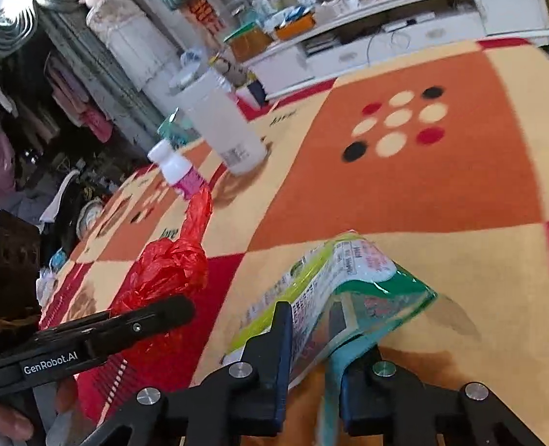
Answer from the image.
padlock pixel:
not in this picture
